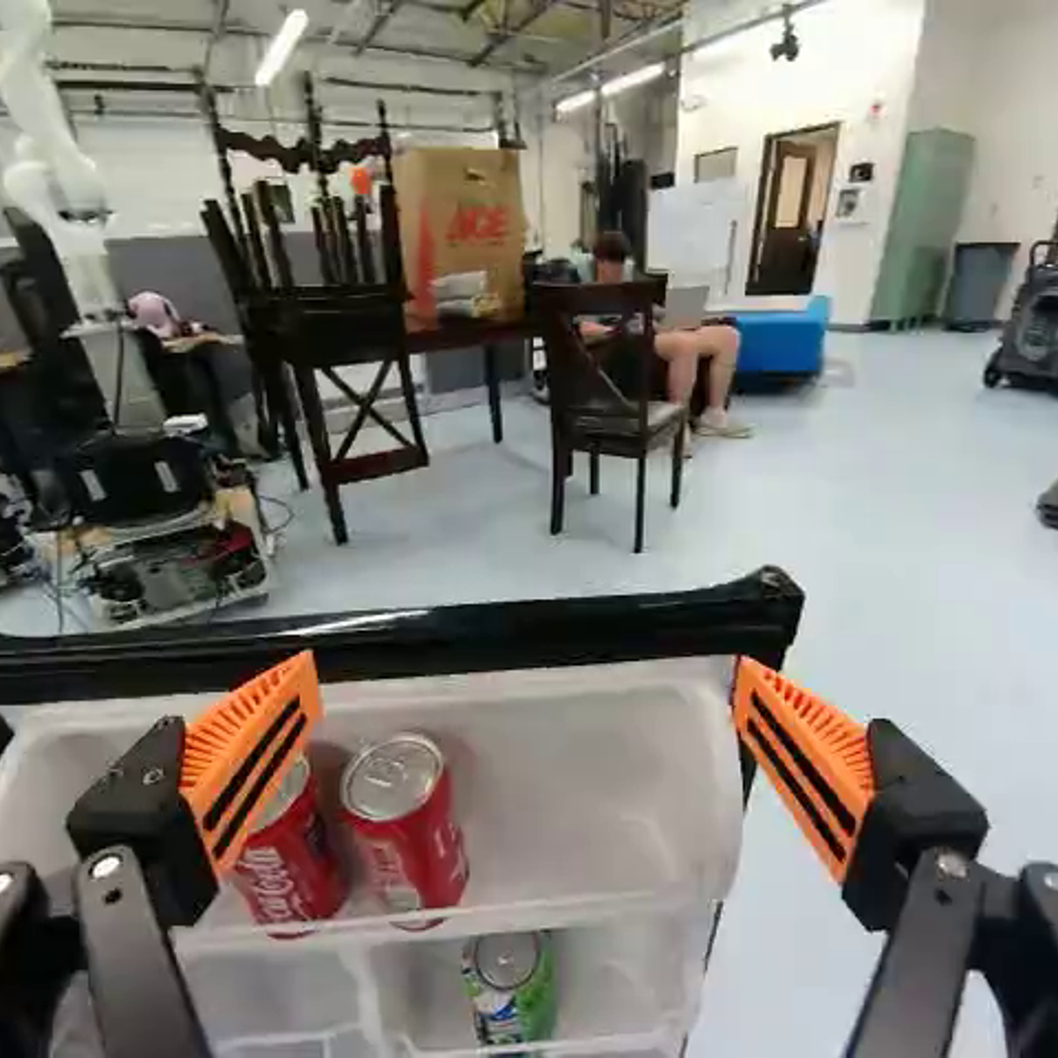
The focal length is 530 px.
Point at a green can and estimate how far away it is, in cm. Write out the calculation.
Position in the image: (512, 999)
Opposite edges: (470, 993), (551, 986)
Size in pixels = √((551 − 470)² + (993 − 986)²) = 81 px
Physical size ≈ 5.6 cm
Distance from the camera = focal length × physical size / size in pixels = 530 × 5.6 / 81 = 36.6 cm
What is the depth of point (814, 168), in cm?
615.6
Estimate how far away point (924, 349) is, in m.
5.29
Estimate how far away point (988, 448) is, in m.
2.69
